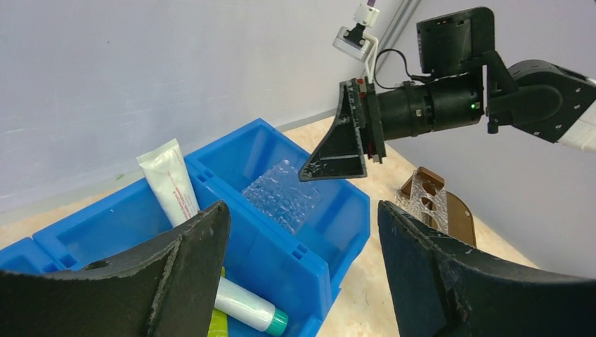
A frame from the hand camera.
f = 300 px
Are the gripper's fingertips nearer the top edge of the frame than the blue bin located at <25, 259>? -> Yes.
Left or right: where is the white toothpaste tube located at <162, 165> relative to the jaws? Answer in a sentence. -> The white toothpaste tube located at <162, 165> is positioned to the gripper's left.
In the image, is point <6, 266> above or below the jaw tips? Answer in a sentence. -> Point <6, 266> appears below the jaw tips in the image.
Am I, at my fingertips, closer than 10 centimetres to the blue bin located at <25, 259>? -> No.
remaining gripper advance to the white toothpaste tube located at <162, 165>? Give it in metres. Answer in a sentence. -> In the pointing direction, the distance still to close between the jaws and the white toothpaste tube located at <162, 165> is 0.12 metres.
